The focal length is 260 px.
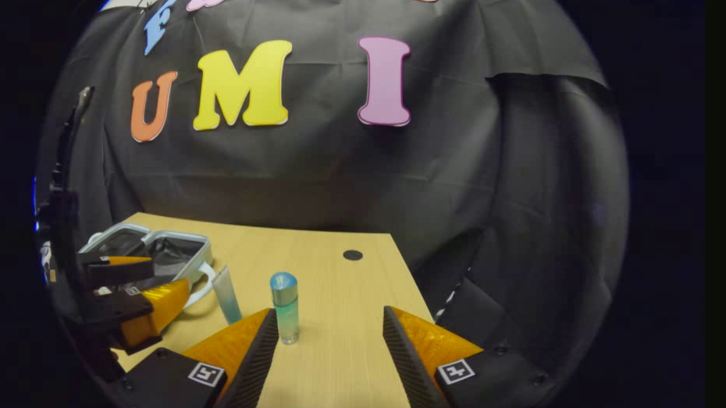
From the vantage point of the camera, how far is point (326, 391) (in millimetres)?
268

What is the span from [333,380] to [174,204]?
828 millimetres

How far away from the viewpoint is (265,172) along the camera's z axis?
0.755 meters

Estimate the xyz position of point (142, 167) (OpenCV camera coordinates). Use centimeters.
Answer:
(-77.1, -17.1, 65.4)

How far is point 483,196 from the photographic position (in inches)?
34.08

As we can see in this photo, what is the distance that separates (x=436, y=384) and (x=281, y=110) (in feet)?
2.621

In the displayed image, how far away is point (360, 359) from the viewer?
1.121ft

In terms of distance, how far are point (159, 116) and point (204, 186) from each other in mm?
339

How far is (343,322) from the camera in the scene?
429 mm

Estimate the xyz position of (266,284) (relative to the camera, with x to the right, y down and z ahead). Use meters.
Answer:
(-0.212, 0.203, 0.518)

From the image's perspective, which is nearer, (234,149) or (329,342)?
(329,342)

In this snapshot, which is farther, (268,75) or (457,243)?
(457,243)

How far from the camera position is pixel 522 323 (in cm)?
66.0

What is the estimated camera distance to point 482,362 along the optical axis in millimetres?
73

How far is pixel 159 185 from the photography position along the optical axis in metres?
0.692

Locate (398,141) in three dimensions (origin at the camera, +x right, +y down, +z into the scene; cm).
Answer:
(11.4, -22.0, 77.2)

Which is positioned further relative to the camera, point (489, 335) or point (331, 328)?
point (489, 335)

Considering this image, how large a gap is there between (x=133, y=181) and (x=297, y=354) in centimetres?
89.5

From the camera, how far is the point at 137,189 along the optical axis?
26.61 inches

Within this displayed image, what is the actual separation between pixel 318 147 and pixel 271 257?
389mm

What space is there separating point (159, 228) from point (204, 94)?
1.792 ft
